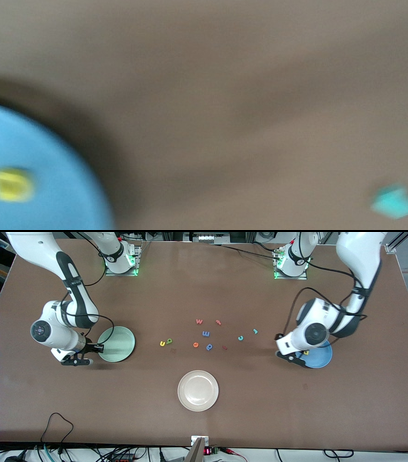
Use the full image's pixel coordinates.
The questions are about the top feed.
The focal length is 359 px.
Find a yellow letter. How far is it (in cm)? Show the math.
Pixel: (8, 184)
Edges: (8, 167), (8, 201)
Size in the image = 201 − 167 = 34 px
Actual size ≈ 2.6 cm
Depth = focal length × actual size ÷ size in the image = 359 × 2.6 ÷ 34 = 27.5 cm
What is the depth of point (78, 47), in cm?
23.0
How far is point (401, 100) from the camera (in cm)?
23.7
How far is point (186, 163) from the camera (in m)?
0.26
